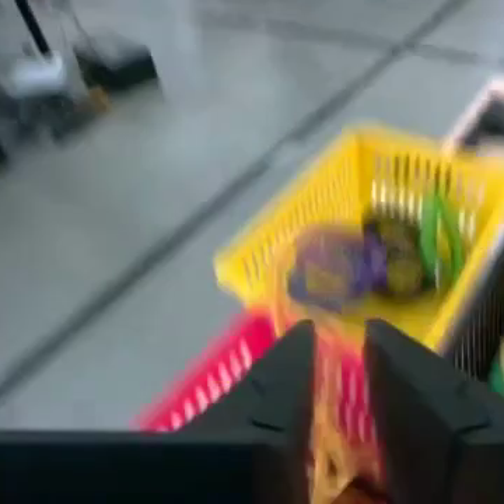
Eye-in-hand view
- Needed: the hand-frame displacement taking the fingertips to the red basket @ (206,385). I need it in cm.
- left by 5.1 cm; down by 6.5 cm; forward by 6.9 cm
